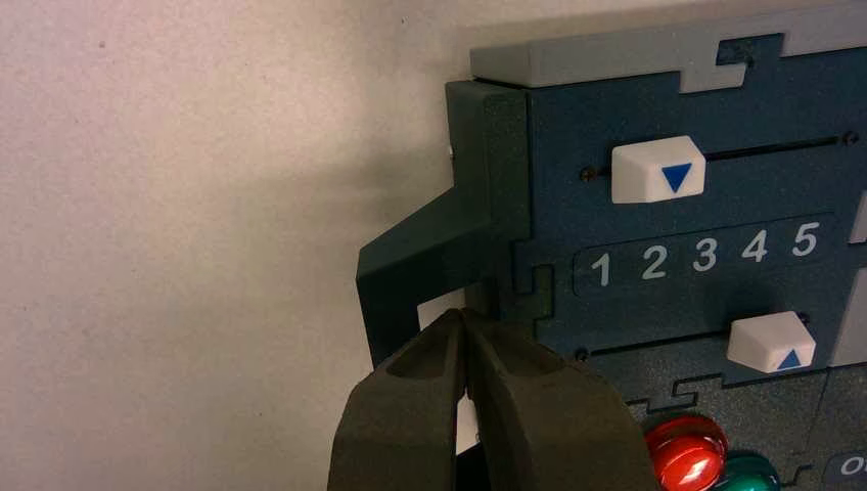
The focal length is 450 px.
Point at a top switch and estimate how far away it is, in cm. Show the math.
Pixel: (657, 168)
Edge pixels: (652, 141), (662, 200)
Span in pixels = √((662 - 652)² + (200 - 141)²) = 60 px
True span ≈ 1.3 cm
Depth = focal length · true span / span in pixels = 450 · 1.3 / 60 = 9.8 cm
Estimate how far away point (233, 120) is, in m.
0.169
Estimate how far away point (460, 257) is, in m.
0.105
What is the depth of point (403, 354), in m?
0.099
